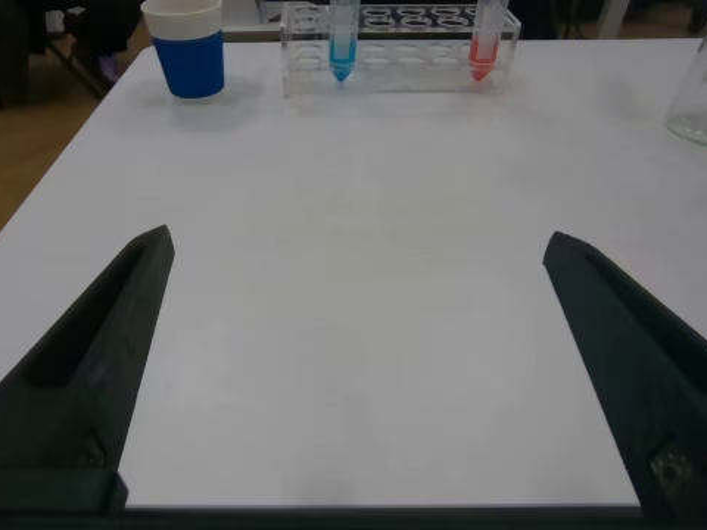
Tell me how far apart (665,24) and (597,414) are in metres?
3.578

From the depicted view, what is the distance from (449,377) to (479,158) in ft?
0.766

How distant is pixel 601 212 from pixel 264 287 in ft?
0.856

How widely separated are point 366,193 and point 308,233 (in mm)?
67

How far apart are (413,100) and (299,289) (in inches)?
11.63

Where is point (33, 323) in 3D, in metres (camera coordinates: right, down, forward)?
(-0.192, 0.035, 0.269)

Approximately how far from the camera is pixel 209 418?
23.3 cm

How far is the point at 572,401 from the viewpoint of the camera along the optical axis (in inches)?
9.95

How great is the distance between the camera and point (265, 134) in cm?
44.3

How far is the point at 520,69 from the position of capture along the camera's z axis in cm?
57.4

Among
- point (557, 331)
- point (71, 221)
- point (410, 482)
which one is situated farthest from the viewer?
point (71, 221)

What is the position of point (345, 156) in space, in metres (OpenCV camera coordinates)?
(-0.008, -0.095, 0.419)

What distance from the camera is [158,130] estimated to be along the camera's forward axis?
44.3cm

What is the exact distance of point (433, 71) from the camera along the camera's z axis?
519mm

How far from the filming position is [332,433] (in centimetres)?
23.2

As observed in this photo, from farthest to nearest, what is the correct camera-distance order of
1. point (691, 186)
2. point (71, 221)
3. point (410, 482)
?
point (691, 186)
point (71, 221)
point (410, 482)

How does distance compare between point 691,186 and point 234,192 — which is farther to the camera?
point 691,186

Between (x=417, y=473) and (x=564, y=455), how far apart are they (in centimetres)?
7.1

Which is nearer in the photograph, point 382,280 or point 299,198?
point 382,280

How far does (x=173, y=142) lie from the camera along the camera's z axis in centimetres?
42.8

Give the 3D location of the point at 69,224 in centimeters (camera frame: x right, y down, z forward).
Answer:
(-21.0, -3.0, 33.5)

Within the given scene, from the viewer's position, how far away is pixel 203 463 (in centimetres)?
21.6
